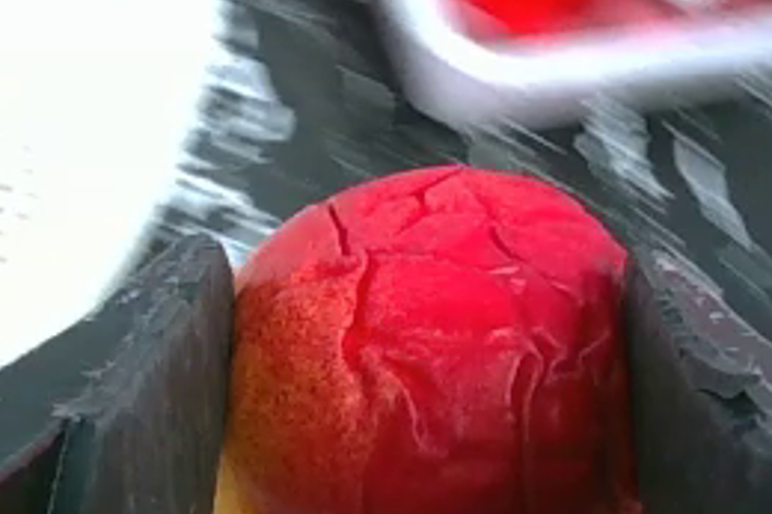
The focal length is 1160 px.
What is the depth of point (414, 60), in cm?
55.1
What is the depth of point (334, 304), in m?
0.13
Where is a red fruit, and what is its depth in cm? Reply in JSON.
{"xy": [434, 405], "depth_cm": 12.7}
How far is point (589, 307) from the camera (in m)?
0.14
